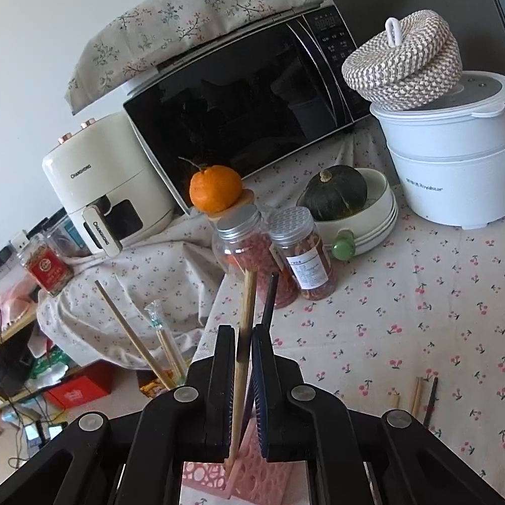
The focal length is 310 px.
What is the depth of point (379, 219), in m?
0.396
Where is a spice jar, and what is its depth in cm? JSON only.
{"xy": [292, 229], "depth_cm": 35.7}
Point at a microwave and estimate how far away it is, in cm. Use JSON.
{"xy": [256, 93], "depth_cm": 50.4}
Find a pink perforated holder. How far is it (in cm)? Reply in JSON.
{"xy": [256, 480], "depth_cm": 19.8}
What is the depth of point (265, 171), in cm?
60.8
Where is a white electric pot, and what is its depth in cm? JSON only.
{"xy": [460, 152], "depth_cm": 28.7}
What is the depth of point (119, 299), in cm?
64.7
